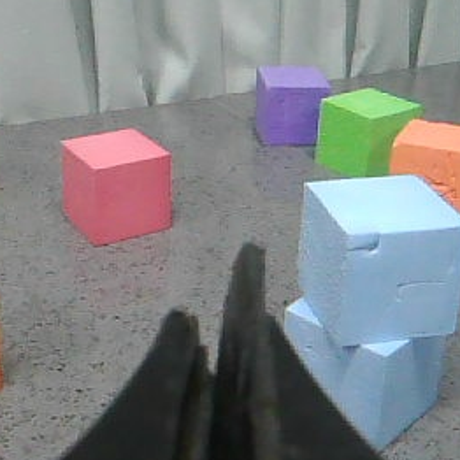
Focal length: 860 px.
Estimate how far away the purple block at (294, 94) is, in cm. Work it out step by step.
True size ~ 7.8 cm
Endpoints: (294, 65), (294, 144)
Size in pixels = 144 - 65 = 79 px
Depth = focal length * true size / size in pixels = 860 * 7.8 / 79 = 84.9 cm
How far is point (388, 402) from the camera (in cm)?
41.7
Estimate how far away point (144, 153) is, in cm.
61.2
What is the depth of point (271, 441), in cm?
8.4
